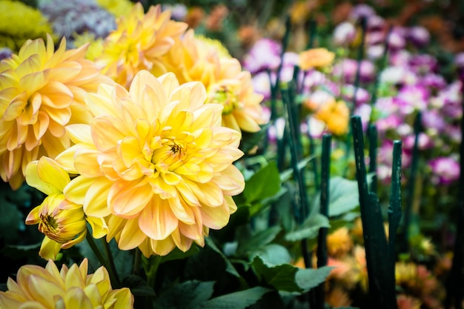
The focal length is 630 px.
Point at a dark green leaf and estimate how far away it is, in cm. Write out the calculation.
Location: (277, 275)
Edge pixels: (252, 263), (302, 289)
Size in pixels = sqrt((302 - 252)^2 + (289 - 263)^2) = 56 px
Real size ≈ 4.7 cm
Distance from the camera = focal length * real size / size in pixels = 630 * 4.7 / 56 = 52.9 cm
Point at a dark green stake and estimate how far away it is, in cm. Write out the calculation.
Location: (411, 187)
Edge pixels: (404, 250), (419, 111)
Size in pixels = sqrt((419 - 404)^2 + (250 - 111)^2) = 140 px
Real size ≈ 17.1 cm
Distance from the camera = focal length * real size / size in pixels = 630 * 17.1 / 140 = 77.0 cm
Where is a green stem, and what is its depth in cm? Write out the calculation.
Location: (103, 261)
Edge pixels: (87, 232), (118, 286)
Size in pixels = sqrt((118 - 87)^2 + (286 - 232)^2) = 62 px
Real size ≈ 4.7 cm
Distance from the camera = focal length * real size / size in pixels = 630 * 4.7 / 62 = 47.8 cm
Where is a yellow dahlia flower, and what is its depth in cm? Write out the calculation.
Location: (154, 164)
Edge pixels: (101, 87), (203, 244)
Size in pixels = sqrt((203 - 101)^2 + (244 - 87)^2) = 187 px
Real size ≈ 13.1 cm
Distance from the camera = focal length * real size / size in pixels = 630 * 13.1 / 187 = 44.1 cm
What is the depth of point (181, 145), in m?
0.45
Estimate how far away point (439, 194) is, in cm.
113.6
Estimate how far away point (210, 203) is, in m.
0.43
